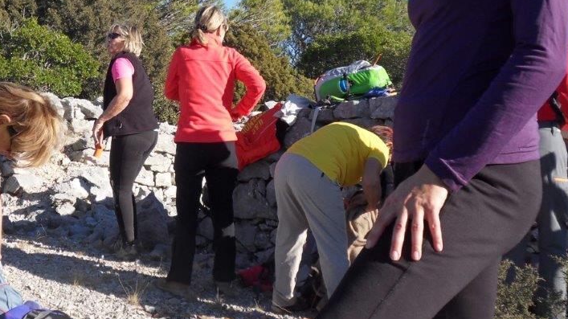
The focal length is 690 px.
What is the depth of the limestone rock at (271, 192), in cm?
534.4
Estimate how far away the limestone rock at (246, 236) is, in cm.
552.0
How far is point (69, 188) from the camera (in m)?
7.418
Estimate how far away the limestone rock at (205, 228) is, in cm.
577.3
